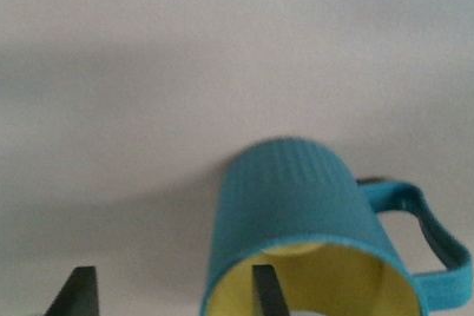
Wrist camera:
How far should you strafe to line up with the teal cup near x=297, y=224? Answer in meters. 0.046 m to the right
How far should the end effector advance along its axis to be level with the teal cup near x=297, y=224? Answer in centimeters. Around 1.2 cm
